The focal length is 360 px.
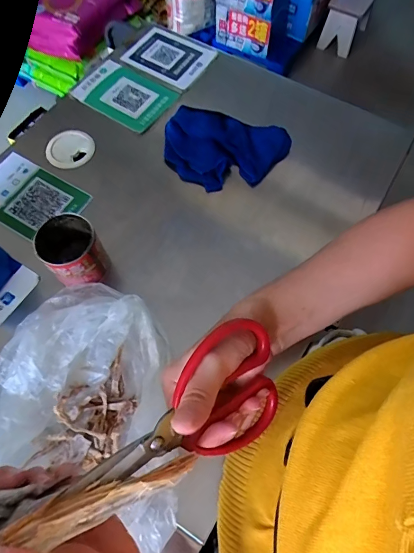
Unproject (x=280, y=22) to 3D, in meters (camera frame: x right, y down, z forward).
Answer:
(0.400, -1.385, 1.980)

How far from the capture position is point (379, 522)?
17.1 cm

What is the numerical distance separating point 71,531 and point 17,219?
0.40m

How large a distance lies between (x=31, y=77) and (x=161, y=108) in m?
1.41

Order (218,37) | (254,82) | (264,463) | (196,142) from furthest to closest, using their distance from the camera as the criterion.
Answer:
1. (218,37)
2. (254,82)
3. (196,142)
4. (264,463)

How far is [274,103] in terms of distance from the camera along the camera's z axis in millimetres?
731

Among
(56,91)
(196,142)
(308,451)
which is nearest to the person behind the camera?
(308,451)

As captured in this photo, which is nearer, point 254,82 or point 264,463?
point 264,463

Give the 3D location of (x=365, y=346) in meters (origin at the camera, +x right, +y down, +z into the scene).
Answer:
(0.154, 0.068, 0.352)

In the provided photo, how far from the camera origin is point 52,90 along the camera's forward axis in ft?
5.26

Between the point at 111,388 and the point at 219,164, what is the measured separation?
324 mm

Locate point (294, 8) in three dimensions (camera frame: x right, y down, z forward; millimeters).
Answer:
(473, -1441, 1950)

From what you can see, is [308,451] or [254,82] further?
[254,82]

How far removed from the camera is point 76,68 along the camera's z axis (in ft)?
4.84

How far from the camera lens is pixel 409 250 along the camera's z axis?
303mm

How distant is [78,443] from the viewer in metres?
0.35

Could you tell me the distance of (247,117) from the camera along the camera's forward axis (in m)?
0.81

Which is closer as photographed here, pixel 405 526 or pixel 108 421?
pixel 405 526

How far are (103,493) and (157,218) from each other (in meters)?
0.33

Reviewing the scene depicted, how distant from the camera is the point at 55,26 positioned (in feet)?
4.61

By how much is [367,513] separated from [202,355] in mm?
127

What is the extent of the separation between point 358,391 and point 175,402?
0.403ft

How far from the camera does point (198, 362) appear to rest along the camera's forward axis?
0.822ft
